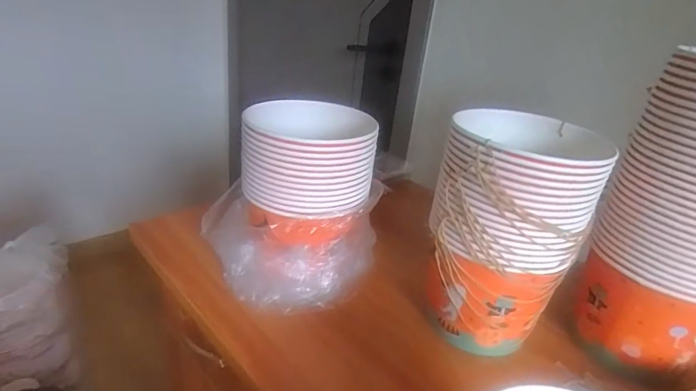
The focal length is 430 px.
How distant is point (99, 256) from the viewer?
1755 millimetres

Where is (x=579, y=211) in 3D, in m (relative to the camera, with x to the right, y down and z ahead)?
(0.224, 0.016, 0.418)

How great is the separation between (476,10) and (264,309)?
2.656ft

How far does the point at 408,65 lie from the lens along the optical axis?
1074 millimetres

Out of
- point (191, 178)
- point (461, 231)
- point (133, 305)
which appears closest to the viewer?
point (461, 231)

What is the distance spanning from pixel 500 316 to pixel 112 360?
167.9 centimetres

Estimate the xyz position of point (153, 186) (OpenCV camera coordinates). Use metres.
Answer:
(-0.934, -0.045, 2.066)

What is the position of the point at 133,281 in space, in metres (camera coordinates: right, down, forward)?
(-0.879, 0.352, 1.766)

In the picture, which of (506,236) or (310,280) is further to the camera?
(310,280)

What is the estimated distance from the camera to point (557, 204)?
0.406 metres

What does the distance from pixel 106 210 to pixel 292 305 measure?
5.814ft

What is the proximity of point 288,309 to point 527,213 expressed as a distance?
301mm

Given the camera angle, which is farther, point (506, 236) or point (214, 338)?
point (214, 338)

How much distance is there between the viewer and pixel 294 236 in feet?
1.609

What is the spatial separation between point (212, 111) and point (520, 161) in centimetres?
157.8

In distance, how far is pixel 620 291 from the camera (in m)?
0.472

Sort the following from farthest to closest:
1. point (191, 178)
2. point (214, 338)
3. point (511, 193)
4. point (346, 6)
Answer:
point (191, 178), point (346, 6), point (214, 338), point (511, 193)

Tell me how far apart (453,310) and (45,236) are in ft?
2.377

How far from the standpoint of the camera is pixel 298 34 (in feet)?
4.883

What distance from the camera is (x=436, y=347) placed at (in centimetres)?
51.2

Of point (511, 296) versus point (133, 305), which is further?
point (133, 305)

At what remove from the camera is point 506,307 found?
1.543 feet

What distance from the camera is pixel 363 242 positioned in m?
0.540
